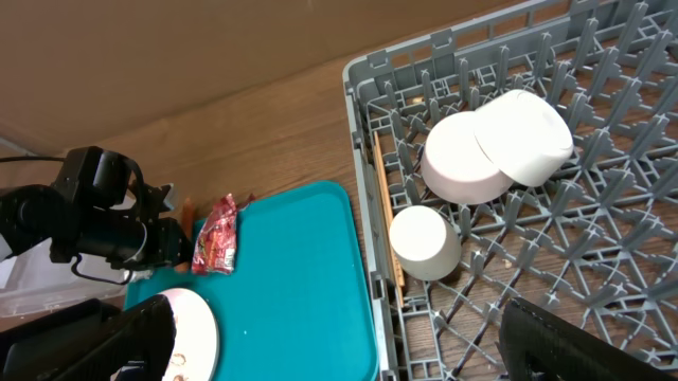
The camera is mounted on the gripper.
<question>How far off is the point at <621, 167> from whoever took this picture?</question>
<answer>16.2 inches</answer>
<question>Quick sanity check: the point at <197, 121> more than 60 inches out from the camera? Yes or no?</question>
<answer>No</answer>
<question>What's the depth of the point at <660, 64> in this frame?</question>
<answer>17.6 inches</answer>
<question>What's the distance from my viewpoint to the point at <447, 345>?</question>
<answer>15.4 inches</answer>
<question>The point at <197, 121> to the point at <660, 64>, how far?</question>
<answer>31.1 inches</answer>
<question>how far is it the point at <635, 163> to the point at <359, 145></question>
<answer>13.0 inches</answer>
<question>How far is the point at <253, 361> from where the picture was taken?</question>
<answer>18.4 inches</answer>
